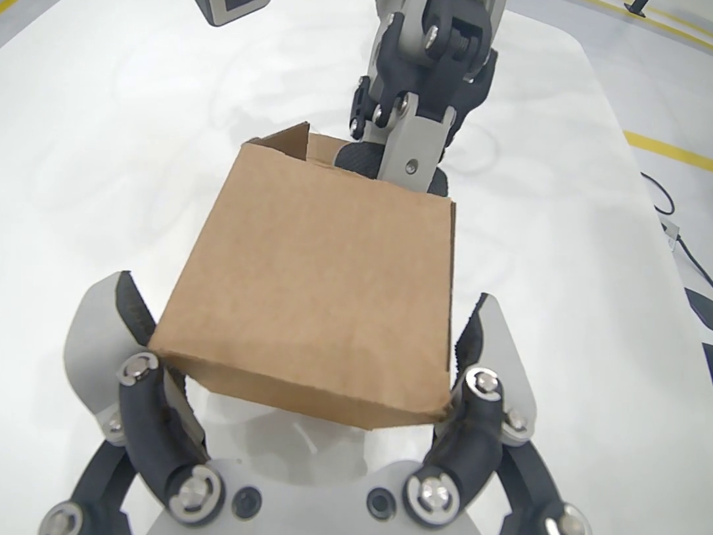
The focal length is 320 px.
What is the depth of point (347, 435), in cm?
14.8
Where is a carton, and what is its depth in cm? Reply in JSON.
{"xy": [317, 298], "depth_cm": 9.0}
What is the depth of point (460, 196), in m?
0.23
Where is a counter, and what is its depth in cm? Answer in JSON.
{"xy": [47, 158], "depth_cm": 19.9}
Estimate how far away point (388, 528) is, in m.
0.05
